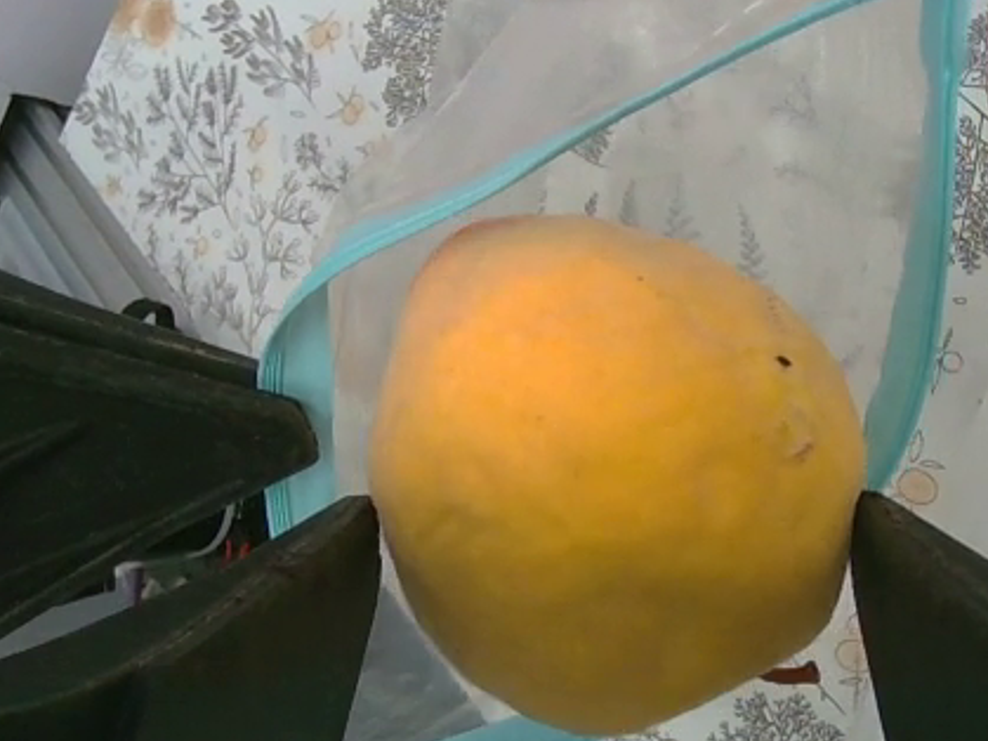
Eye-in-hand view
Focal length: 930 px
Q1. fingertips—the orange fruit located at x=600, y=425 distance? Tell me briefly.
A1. 3.4cm from the fingertips.

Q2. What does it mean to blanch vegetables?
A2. Boil them briefly, then cool them in ice water.

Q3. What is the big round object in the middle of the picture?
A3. It is a yellow-orange fruit.

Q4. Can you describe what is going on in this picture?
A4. Dark gripper fingers are around a large yellow-orange fruit, with an open clear plastic bag with teal edges behind it. The surface underneath has a printed pattern of plants and small orange fruits or flowers. Some grey and dark items can be seen at the left side.

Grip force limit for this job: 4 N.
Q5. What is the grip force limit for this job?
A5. 4 N.

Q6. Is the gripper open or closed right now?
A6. It is partly open, with its fingers on either side of an object.

